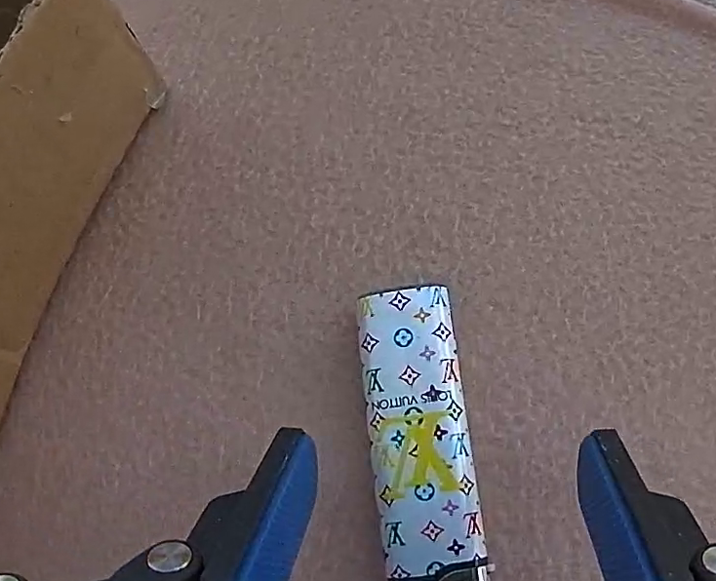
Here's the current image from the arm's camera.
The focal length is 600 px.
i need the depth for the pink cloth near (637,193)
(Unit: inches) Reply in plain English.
5.9 inches from the camera.
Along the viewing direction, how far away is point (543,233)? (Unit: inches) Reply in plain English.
Its depth is about 5.9 inches.
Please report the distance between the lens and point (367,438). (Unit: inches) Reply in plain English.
It's about 5.6 inches away.
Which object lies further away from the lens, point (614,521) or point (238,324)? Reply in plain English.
Point (238,324) is further away.
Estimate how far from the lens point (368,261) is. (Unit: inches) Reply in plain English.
6.2 inches.
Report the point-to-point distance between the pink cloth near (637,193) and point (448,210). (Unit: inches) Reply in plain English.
roughly 2.0 inches
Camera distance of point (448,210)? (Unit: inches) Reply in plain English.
Maybe 6.2 inches.
